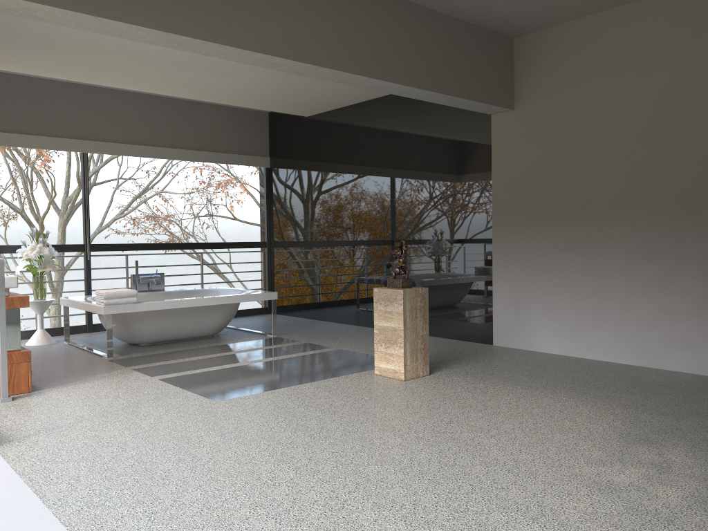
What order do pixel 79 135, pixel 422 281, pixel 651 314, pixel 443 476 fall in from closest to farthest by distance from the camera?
pixel 443 476, pixel 651 314, pixel 422 281, pixel 79 135

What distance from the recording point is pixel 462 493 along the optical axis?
102 inches

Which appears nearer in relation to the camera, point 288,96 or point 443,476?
point 443,476

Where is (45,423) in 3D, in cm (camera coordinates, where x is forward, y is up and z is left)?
(370, -99, 186)

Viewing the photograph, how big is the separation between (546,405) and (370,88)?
2.79 meters

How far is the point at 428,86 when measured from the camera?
5104 millimetres

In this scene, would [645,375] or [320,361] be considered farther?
[320,361]

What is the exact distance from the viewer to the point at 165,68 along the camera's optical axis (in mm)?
5975

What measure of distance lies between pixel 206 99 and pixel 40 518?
5.71 m

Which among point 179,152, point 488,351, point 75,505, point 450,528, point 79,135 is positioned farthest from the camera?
point 179,152

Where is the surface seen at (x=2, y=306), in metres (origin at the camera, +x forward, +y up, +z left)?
(4.22, -0.33, 2.42)

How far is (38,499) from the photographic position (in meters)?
2.59

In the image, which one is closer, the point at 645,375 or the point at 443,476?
the point at 443,476

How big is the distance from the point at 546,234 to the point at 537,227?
119 mm

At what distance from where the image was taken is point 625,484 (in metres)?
2.66

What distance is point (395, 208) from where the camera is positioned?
7.18 metres

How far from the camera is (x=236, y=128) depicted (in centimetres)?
875

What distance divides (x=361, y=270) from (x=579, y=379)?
3.51 meters

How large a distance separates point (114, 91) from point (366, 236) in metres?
3.61

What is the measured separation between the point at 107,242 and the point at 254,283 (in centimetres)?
288

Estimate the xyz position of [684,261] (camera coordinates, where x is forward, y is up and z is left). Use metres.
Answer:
(4.80, -0.01, -2.59)

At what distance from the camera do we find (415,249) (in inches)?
274

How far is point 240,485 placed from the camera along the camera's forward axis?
271 cm
